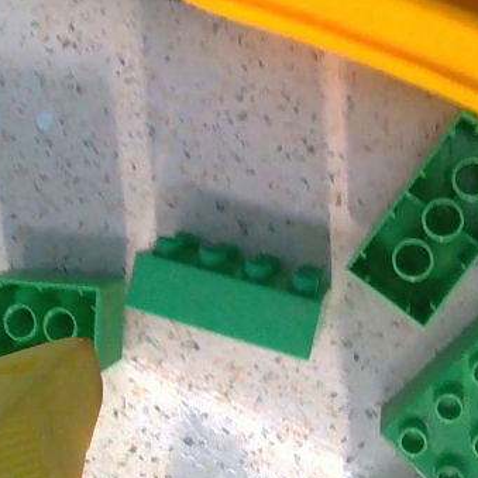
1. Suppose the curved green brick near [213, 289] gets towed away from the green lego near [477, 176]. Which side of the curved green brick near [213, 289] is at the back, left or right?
right
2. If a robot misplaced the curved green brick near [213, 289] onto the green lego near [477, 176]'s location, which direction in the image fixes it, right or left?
left
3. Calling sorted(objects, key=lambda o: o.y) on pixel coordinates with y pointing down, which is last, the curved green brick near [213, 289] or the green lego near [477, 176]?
the curved green brick
